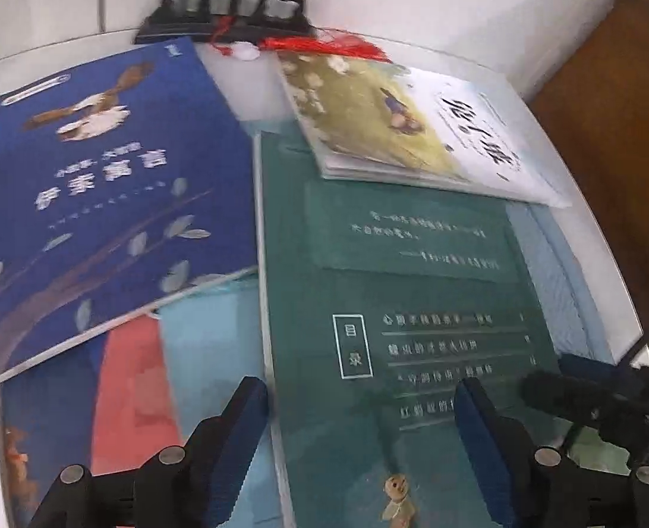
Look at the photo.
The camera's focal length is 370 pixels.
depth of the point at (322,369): 12.8 cm
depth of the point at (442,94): 28.9 cm
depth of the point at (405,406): 13.0 cm
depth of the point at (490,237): 20.2 cm
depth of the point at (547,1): 27.8 cm
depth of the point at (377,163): 20.1 cm
